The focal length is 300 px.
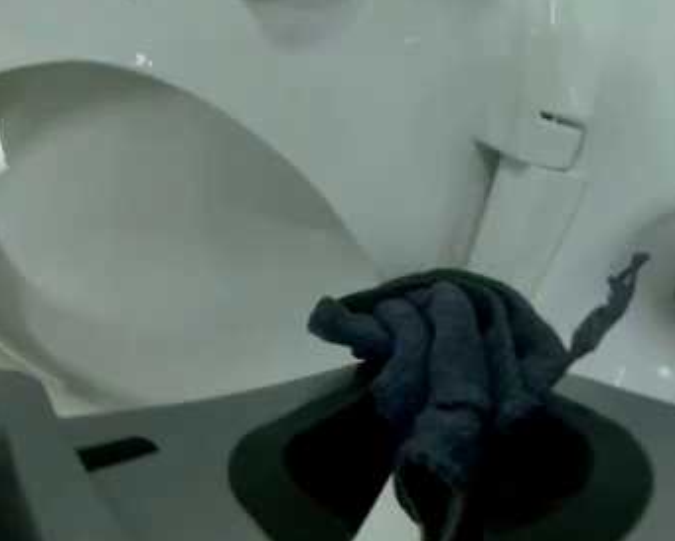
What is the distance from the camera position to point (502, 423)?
72 mm

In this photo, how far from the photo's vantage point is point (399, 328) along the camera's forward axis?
10.2cm

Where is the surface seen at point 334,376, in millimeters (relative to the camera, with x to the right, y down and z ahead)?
(-2, 33, 97)

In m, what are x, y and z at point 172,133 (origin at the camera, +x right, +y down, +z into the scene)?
(-0.079, -0.058, 0.130)

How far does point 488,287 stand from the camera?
98mm

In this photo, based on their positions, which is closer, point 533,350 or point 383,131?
point 533,350

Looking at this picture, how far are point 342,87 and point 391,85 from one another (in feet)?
0.078

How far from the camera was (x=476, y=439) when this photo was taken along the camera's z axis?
0.238 feet

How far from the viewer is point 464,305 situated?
99 mm

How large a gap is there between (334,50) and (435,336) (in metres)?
0.125

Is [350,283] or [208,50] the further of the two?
[350,283]

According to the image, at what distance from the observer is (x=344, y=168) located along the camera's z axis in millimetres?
141

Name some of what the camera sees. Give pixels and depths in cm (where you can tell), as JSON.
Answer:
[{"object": "hinge", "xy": [539, 135]}, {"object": "bunched dark cloth", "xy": [447, 350], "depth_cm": 9.1}]

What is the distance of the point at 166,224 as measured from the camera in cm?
15.9

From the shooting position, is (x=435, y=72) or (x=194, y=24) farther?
(x=435, y=72)

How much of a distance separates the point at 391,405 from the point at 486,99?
14.5 cm

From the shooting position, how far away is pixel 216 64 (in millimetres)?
112

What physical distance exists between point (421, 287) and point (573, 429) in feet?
0.224
